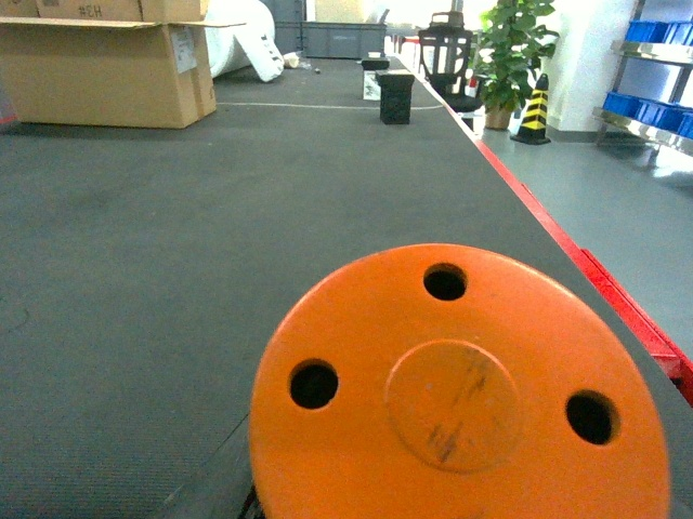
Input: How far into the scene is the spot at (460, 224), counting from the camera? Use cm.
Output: 69.1
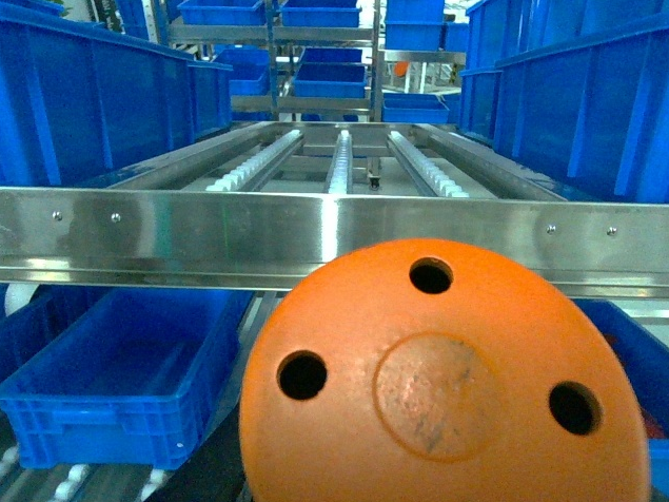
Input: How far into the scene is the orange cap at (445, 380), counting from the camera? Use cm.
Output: 6.5
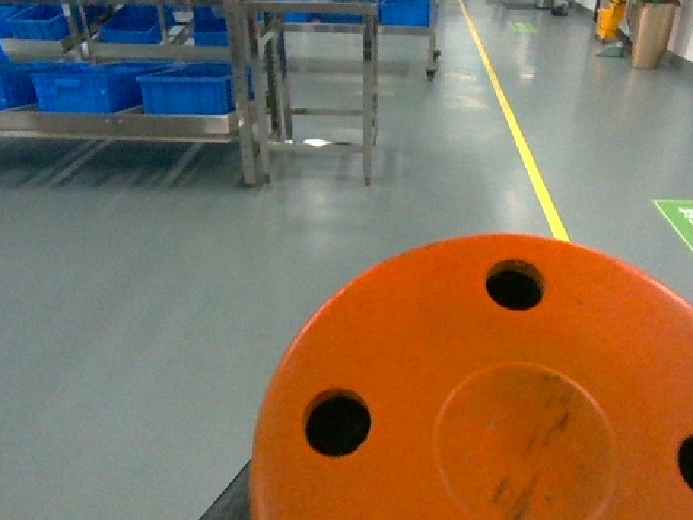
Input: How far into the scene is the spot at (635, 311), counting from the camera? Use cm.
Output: 7.7
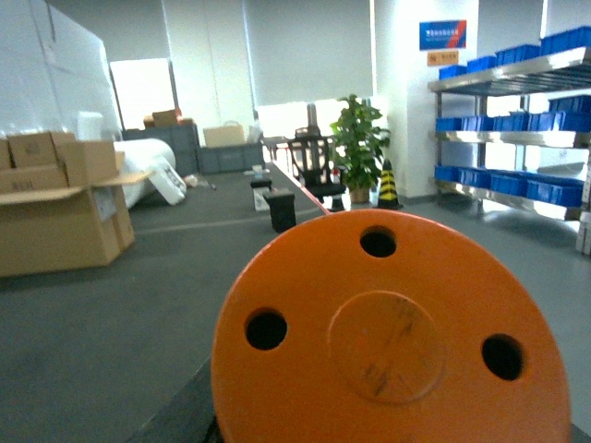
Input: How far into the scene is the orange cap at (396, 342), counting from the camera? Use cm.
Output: 6.9
